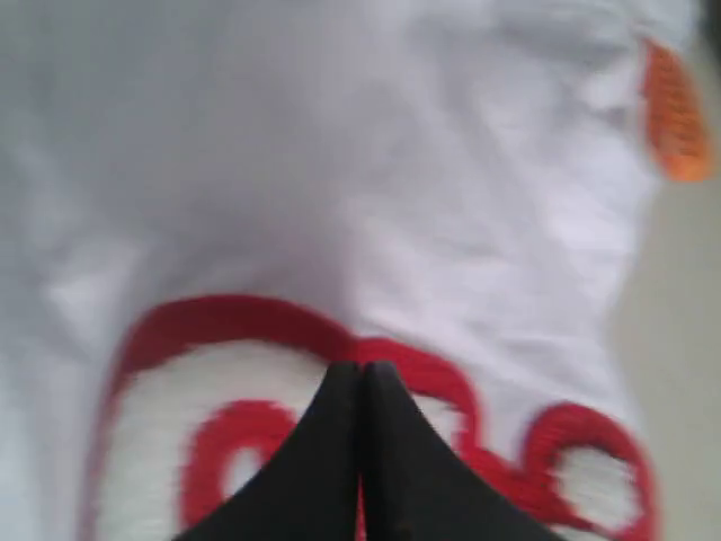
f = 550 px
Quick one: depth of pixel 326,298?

17.6 cm

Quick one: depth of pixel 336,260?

17.9 cm

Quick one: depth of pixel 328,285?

17.7 cm

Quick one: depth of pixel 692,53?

22.7 cm

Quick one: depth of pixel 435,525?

6.3 cm

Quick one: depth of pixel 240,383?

15.9 cm

